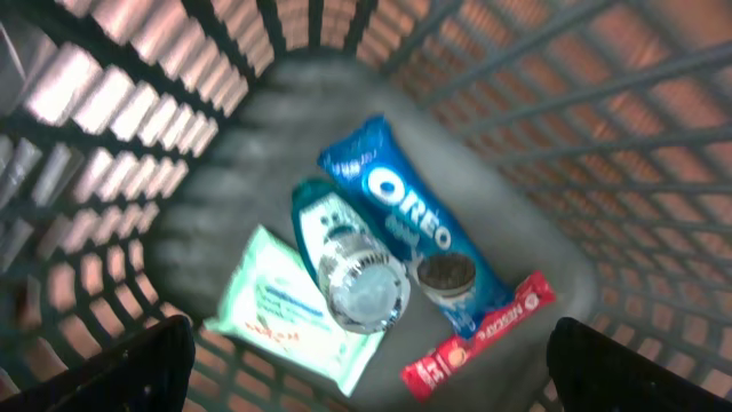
**Question:** If the pale green packet @ x=272, y=309 switched sides relative to the gripper, would it end up on the camera's left?
[A] yes
[B] no
**Answer:** B

**Question:** If y counts upward from the bottom of the image, does min(y of the blue Oreo packet @ x=364, y=161, y of the pale green packet @ x=272, y=309) equal the y of the blue Oreo packet @ x=364, y=161?
[A] yes
[B] no
**Answer:** B

**Question:** Sweeping a ruler's edge top-to-bottom across the picture, which object does it meet first, the pale green packet @ x=272, y=309 or the blue Oreo packet @ x=364, y=161?
[A] the blue Oreo packet
[B] the pale green packet
**Answer:** A

**Question:** Would it be incorrect to say the bottle @ x=357, y=272 sits farther from the lens than the pale green packet @ x=272, y=309?
[A] no
[B] yes
**Answer:** B

